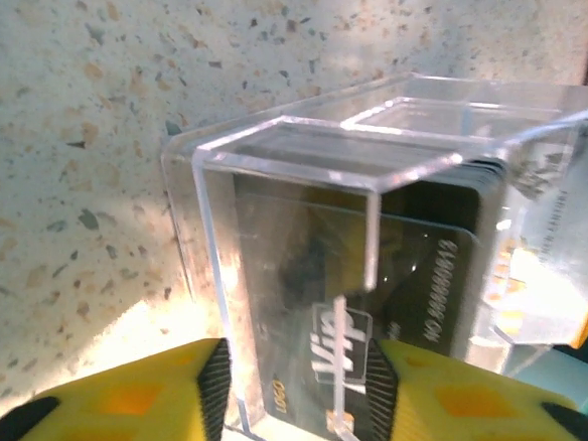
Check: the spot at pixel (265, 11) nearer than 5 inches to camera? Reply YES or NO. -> YES
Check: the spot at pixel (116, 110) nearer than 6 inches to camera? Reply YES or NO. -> YES
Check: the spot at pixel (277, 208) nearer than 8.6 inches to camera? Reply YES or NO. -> YES
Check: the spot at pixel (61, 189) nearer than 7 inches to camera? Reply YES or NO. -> YES
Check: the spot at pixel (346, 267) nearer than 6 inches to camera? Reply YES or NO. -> YES
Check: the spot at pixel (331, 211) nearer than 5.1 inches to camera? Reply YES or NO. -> YES
